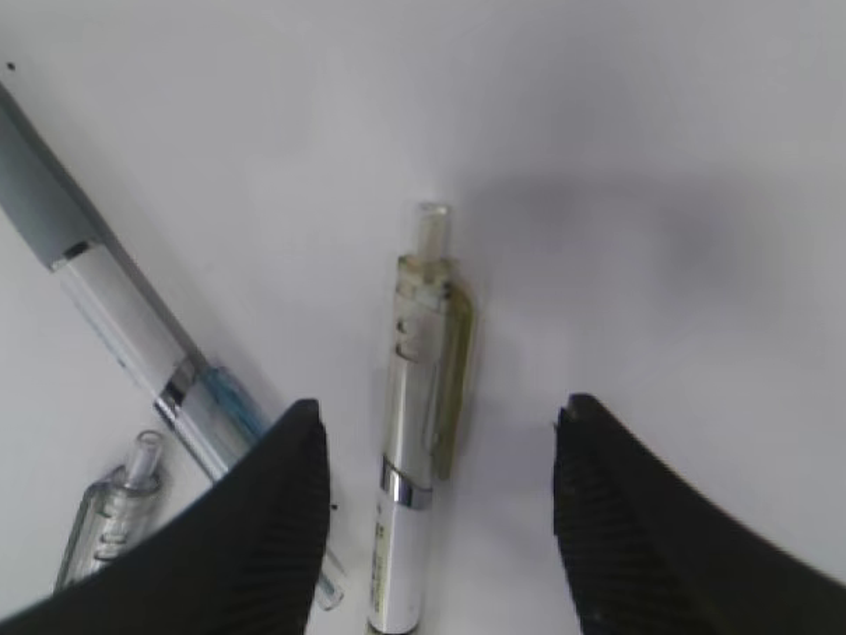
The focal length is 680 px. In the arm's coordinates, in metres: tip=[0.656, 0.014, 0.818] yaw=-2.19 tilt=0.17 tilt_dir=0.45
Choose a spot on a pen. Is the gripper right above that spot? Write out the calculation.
Pen: pixel (432, 305)
Where the gripper would land: (450, 359)
Error right in the picture ≈ -0.004 m
Error up in the picture ≈ 0.012 m
Picture right, in the arm's axes = (cos(yaw), sin(yaw)) = (cos(-2.19), sin(-2.19)) = (-0.580, -0.814)
Picture up, in the arm's axes = (-sin(yaw), cos(yaw)) = (0.814, -0.580)
Move = error right * picture right + error up * picture up = -0.004 * (-0.580, -0.814) + 0.012 * (0.814, -0.580) = (0.012, -0.004) m
Target = tip + move = (0.656, 0.014) + (0.012, -0.004) = (0.668, 0.010) m
Length of the move = sqrt(0.012^2 + (-0.004)^2) = 0.013 m
Lined up (within 0.02 m)? 0.013 < 0.02, so yes
